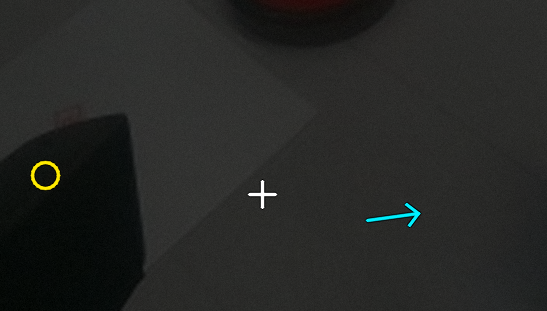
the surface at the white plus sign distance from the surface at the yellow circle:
6 inches
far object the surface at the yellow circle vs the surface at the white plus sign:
The surface at the white plus sign
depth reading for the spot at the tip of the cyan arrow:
8 inches
